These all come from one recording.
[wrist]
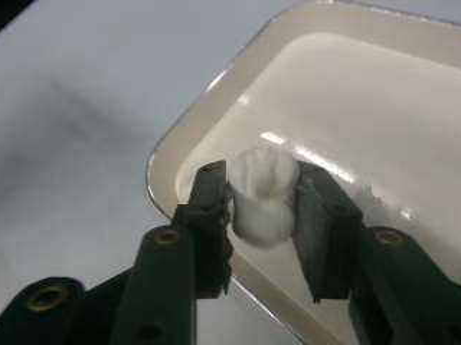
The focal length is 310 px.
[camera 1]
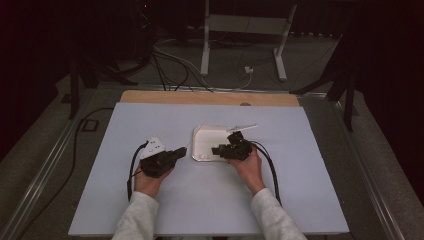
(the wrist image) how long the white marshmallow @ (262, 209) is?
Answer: 1.2 in.
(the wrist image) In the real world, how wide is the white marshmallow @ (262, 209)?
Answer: 0.7 in.
